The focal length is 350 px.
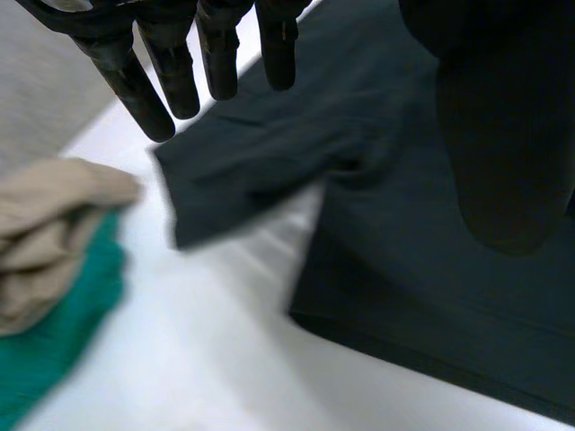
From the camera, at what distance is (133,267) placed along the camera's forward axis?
329mm

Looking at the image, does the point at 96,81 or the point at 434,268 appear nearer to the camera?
the point at 434,268

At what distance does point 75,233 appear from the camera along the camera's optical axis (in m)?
0.35

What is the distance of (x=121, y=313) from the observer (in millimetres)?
302

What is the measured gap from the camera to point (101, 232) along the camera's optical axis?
13.88 inches

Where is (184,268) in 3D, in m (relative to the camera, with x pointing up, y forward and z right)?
(-0.043, 0.300, -0.088)

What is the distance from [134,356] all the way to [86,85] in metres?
0.53

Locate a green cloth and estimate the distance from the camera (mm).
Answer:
[63, 341], 294 mm

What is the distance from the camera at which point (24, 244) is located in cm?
31.4

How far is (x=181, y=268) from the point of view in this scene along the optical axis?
0.988 feet

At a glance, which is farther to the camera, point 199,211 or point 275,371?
point 199,211

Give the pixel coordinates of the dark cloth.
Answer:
[270,162]

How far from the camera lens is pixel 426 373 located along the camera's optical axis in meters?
0.18

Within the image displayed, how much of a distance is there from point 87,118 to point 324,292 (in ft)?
1.96

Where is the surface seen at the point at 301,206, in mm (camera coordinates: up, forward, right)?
(9, 280, 10)

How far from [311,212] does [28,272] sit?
268 mm

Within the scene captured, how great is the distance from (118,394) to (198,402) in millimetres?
75

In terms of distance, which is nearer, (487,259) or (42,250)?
(487,259)

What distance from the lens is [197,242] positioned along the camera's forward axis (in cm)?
30.7
